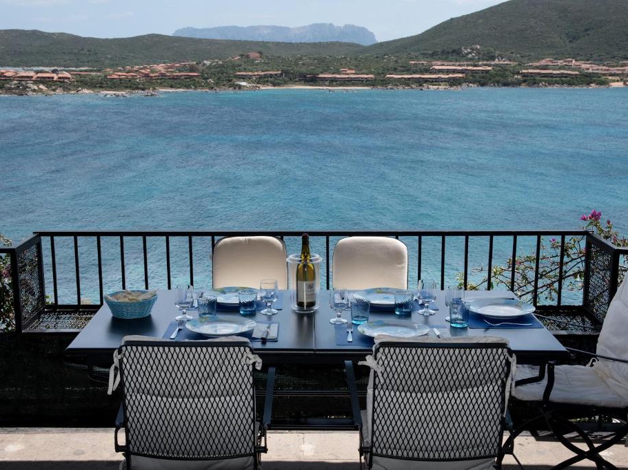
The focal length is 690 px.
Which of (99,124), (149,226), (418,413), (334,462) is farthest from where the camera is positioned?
(99,124)

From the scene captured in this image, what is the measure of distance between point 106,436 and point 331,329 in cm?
131

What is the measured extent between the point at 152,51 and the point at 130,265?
46595 millimetres

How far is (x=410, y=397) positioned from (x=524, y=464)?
1.21m

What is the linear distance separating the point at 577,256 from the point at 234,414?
16.3 ft

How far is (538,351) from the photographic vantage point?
7.67 ft

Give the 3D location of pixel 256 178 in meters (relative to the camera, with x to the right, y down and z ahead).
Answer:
(-2.36, -2.30, 28.16)

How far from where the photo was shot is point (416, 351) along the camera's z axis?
6.27 feet

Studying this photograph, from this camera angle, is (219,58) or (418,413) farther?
(219,58)

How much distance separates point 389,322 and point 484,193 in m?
24.5

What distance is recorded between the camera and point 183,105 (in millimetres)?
46120

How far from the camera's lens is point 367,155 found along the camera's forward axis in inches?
1299

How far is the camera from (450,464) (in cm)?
203

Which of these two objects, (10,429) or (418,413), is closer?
(418,413)

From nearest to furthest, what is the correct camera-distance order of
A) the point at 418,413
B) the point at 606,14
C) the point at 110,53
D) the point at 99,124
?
the point at 418,413 → the point at 99,124 → the point at 606,14 → the point at 110,53

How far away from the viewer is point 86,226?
22173 millimetres

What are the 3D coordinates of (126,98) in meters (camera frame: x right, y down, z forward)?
(-13.13, -9.56, 48.40)

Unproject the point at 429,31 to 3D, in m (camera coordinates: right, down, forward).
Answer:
(9.87, -17.38, 58.72)

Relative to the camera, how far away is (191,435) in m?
2.04

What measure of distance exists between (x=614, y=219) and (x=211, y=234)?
2140 centimetres

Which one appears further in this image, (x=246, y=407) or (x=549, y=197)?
(x=549, y=197)

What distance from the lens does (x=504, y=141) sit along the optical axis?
117ft

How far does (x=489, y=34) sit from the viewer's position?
165ft
